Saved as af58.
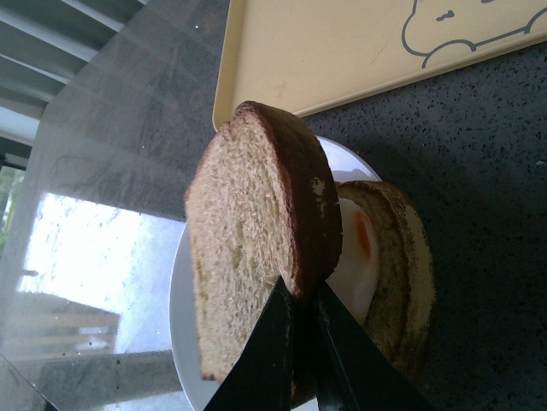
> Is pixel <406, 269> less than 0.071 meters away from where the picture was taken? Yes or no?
No
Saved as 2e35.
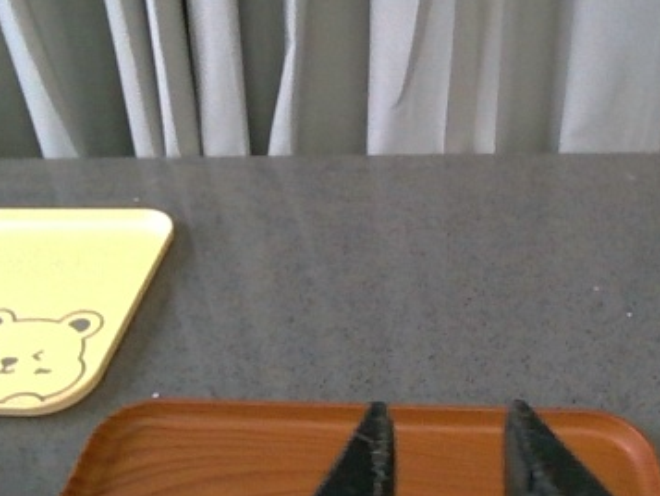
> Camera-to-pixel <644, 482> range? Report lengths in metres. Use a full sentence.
Relative to the camera, pixel <644, 482> sits at a depth of 0.364 meters.
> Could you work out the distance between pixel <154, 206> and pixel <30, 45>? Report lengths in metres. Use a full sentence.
Pixel <154, 206> and pixel <30, 45> are 0.194 meters apart.
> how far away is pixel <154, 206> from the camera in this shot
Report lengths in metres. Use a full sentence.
As far as I can tell, pixel <154, 206> is 0.648 meters from the camera.
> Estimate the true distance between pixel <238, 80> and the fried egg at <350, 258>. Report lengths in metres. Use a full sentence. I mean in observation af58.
Pixel <238, 80> and the fried egg at <350, 258> are 0.255 meters apart.
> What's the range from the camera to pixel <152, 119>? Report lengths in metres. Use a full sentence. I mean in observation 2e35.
Measured from the camera, pixel <152, 119> is 0.730 meters away.
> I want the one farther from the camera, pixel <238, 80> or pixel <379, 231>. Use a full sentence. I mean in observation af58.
Comparing how far pixel <238, 80> and pixel <379, 231> are from the camera, the farther is pixel <238, 80>.
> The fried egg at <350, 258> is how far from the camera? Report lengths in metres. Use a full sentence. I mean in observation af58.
In camera coordinates, the fried egg at <350, 258> has a depth of 0.142 meters.
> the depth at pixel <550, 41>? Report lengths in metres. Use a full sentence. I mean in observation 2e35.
Along the camera's viewing axis, pixel <550, 41> is 0.655 meters out.
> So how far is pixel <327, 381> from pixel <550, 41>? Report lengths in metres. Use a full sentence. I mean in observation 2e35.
The distance of pixel <327, 381> from pixel <550, 41> is about 0.392 meters.
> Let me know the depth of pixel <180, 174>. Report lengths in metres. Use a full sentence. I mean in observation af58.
The z-distance from the camera to pixel <180, 174> is 0.387 meters.
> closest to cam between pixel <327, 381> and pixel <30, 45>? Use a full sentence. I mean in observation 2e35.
Weighing pixel <327, 381> against pixel <30, 45> for camera distance, the nearer is pixel <327, 381>.
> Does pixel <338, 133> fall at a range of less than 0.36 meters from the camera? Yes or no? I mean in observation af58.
Yes
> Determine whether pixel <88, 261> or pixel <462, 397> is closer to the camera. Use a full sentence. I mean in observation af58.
Measured from the camera, the closer of pixel <88, 261> and pixel <462, 397> is pixel <462, 397>.
